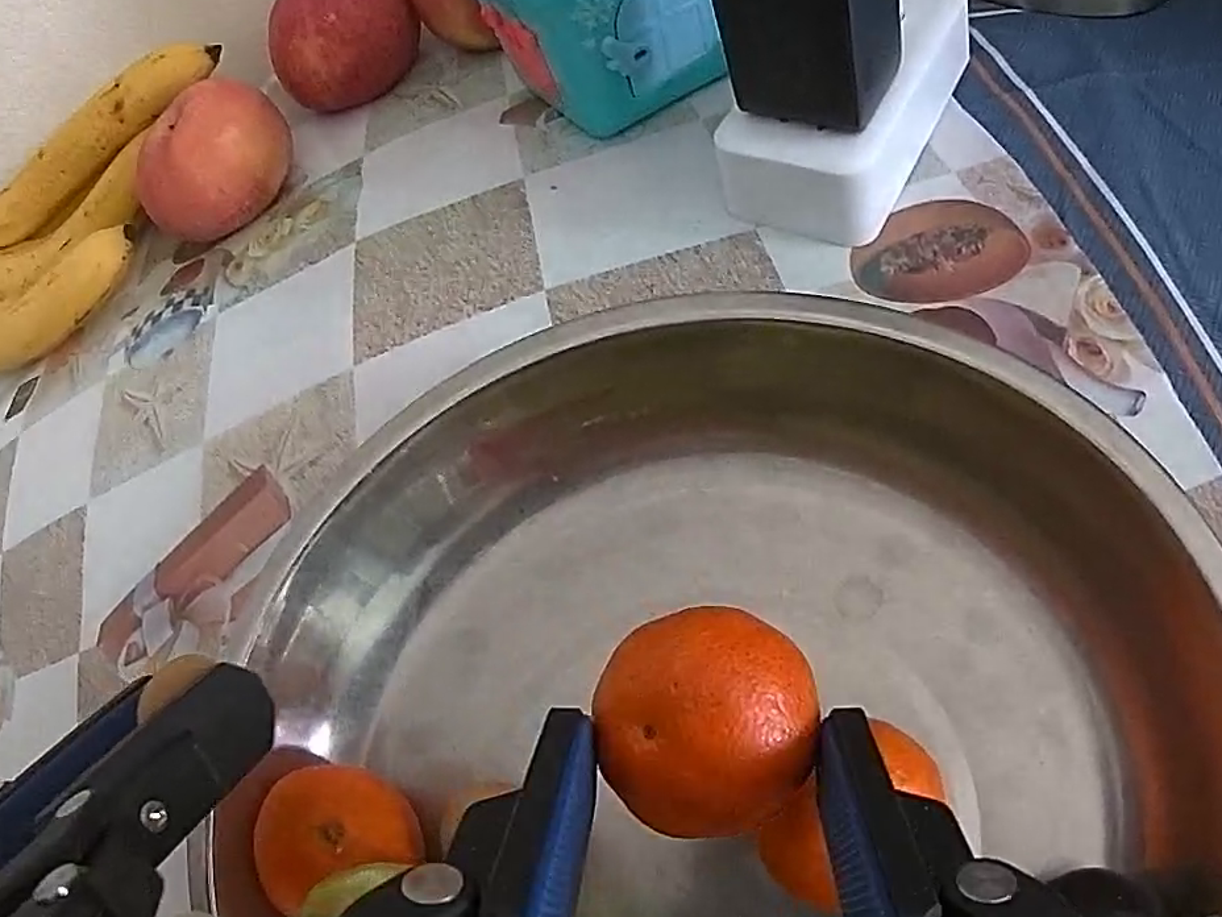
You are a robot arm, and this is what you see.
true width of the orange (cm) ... 3
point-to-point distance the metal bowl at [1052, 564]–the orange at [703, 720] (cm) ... 9
